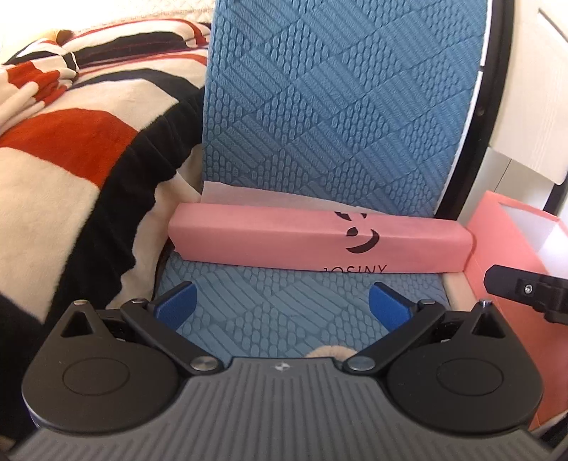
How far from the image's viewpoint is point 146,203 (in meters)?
0.26

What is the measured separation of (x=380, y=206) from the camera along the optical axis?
0.38 metres

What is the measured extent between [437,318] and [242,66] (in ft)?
1.04

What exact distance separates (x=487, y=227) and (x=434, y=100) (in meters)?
0.21

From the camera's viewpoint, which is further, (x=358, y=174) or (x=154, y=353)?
(x=358, y=174)

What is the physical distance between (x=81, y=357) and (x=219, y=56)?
0.32m

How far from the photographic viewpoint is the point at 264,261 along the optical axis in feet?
1.04

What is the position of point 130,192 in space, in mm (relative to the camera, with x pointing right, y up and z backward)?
(-147, 30, -225)

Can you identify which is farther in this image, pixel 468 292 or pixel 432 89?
pixel 468 292

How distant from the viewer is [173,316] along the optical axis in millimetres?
108

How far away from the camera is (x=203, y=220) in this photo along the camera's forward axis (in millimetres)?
292

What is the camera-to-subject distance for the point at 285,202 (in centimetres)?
35.4

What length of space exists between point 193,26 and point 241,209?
0.85 metres

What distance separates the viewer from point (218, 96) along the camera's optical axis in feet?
0.97

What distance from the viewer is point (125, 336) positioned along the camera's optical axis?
8.2 centimetres

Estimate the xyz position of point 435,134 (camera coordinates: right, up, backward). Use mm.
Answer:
(219, 127, -319)

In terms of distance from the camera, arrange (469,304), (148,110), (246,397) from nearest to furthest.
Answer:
(246,397) < (148,110) < (469,304)

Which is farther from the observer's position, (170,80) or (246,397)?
(170,80)

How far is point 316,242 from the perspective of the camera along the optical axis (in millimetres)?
306

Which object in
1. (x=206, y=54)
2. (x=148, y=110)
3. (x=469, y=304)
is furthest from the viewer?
(x=206, y=54)

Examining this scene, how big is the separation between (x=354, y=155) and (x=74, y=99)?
395 mm

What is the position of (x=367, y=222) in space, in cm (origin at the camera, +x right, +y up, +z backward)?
(10.9, 0.2, -32.7)

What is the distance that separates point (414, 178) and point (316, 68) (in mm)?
208
